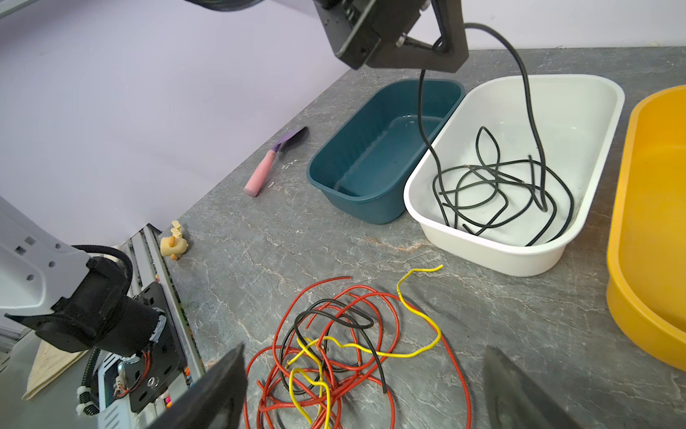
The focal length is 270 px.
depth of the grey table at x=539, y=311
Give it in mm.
234 mm or so.

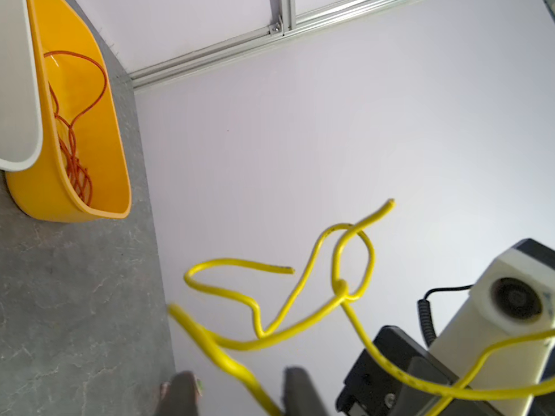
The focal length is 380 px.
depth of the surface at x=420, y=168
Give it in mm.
832 mm or so.

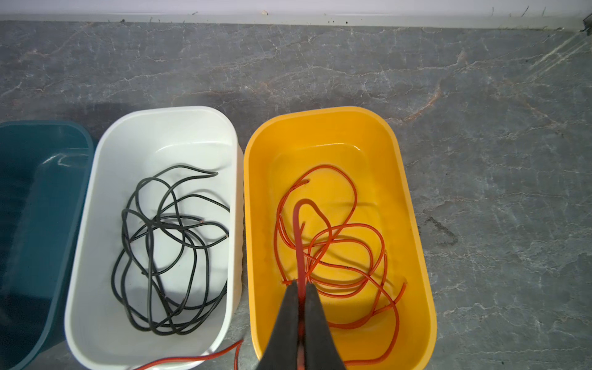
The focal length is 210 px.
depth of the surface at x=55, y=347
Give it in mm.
253 mm or so.

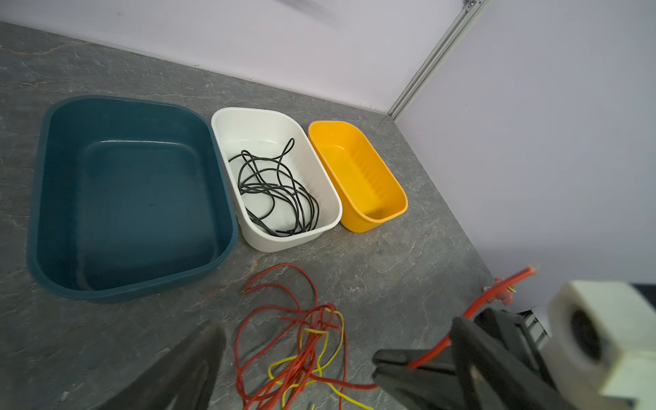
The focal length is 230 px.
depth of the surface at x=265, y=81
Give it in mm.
620 mm or so.

